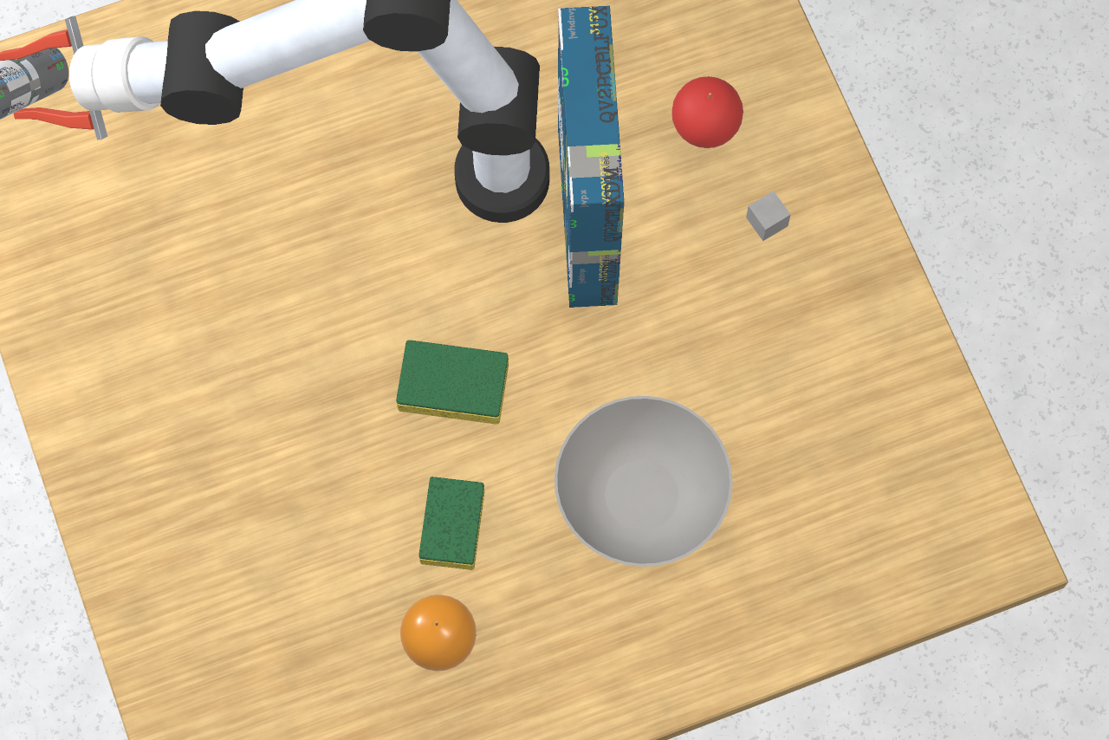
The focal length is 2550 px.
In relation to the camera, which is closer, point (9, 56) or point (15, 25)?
point (9, 56)

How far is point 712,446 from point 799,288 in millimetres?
217

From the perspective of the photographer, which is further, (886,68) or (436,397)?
(886,68)

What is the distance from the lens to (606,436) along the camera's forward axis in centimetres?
260.6

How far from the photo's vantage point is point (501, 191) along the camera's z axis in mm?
2678

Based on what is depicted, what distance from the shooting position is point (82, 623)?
10.840 ft

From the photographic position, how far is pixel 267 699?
2.54 metres

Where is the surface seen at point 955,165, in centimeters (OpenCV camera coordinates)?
(55.2, -28.1, 351.8)

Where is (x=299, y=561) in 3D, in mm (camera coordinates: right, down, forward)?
(-258, 193, 2586)

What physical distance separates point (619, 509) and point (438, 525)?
0.19 m

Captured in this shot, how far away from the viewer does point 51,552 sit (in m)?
3.34

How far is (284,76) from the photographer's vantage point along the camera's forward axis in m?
2.77

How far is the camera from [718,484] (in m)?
2.58

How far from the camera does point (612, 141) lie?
2437mm

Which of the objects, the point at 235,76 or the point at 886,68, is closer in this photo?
the point at 235,76

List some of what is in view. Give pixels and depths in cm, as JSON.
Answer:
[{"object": "box", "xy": [589, 155], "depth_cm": 243.2}]

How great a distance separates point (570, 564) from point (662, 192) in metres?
0.42

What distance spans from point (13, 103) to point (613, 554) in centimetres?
74.6
